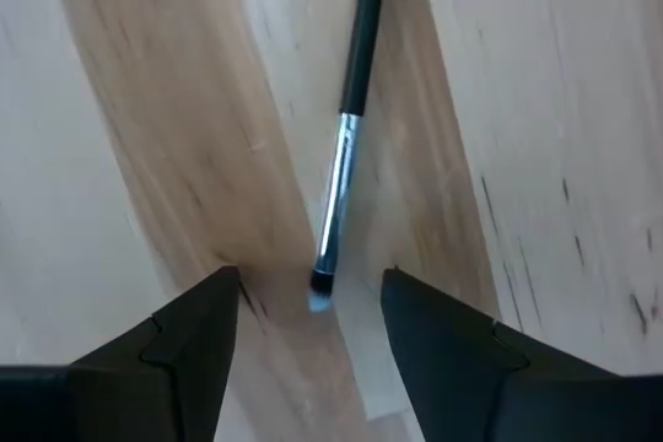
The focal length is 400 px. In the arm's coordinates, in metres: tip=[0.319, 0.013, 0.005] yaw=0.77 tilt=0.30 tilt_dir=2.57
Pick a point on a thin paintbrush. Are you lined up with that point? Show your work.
Thin paintbrush: at (340, 160)
Where the gripper would land: (315, 293)
Error right in the image ≈ 0.006 m
Error up in the image ≈ 0.036 m
Image right, in the arm's axes = (cos(yaw), sin(yaw)) = (cos(0.77), sin(0.77)) = (0.718, 0.696)
Image up, in the arm's axes = (-sin(yaw), cos(yaw)) = (-0.696, 0.718)
Move = error right * image right + error up * image up = 0.006 * (0.718, 0.696) + 0.036 * (-0.696, 0.718) = (-0.021, 0.030) m
New position = tip + move = (0.319, 0.013) + (-0.021, 0.030) = (0.298, 0.043) m
Distance to move = sqrt((-0.021)^2 + 0.030^2) = 0.037 m
Lined up (within 0.02 m)? 0.037 >= 0.02, so no
